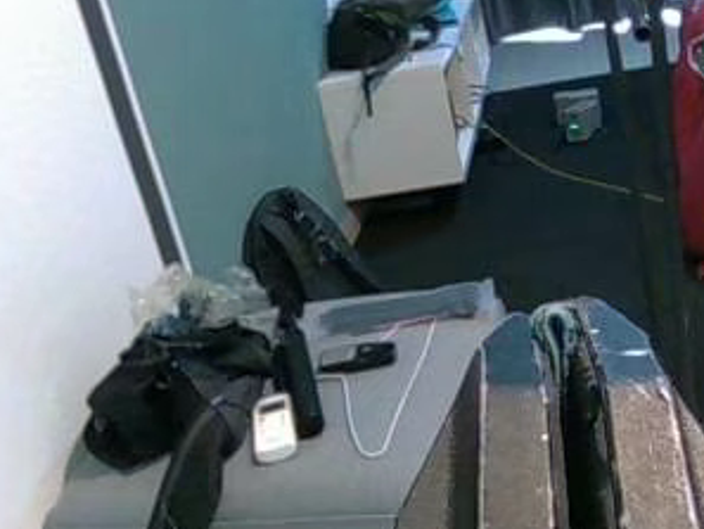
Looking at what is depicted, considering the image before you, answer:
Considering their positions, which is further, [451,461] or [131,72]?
[131,72]

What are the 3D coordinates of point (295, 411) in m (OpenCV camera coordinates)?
(-0.064, 0.168, 1.133)

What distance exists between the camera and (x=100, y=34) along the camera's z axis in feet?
4.505

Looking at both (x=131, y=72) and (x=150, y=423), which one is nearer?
(x=150, y=423)

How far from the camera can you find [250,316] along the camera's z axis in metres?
1.243

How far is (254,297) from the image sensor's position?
122.1 cm

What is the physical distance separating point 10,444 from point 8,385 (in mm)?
64

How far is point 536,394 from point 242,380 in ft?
3.601

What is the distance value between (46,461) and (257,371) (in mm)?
253

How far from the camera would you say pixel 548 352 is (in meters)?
0.089

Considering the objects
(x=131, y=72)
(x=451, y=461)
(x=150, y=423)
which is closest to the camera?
(x=451, y=461)

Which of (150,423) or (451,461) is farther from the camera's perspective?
(150,423)

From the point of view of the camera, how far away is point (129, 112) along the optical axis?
1.415 m

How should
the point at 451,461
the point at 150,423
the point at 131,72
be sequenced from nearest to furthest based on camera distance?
the point at 451,461, the point at 150,423, the point at 131,72

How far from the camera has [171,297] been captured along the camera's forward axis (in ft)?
3.824

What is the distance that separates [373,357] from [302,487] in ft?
0.751

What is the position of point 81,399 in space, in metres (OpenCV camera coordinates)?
(-0.326, 0.163, 1.230)

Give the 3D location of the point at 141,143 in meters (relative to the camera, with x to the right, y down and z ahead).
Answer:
(-0.303, -0.178, 1.433)

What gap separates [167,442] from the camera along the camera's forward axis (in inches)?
44.61

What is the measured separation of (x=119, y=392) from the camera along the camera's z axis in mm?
1112

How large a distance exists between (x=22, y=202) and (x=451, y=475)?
1.158m

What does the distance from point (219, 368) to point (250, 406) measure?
5.8 cm

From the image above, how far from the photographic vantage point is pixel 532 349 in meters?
0.090
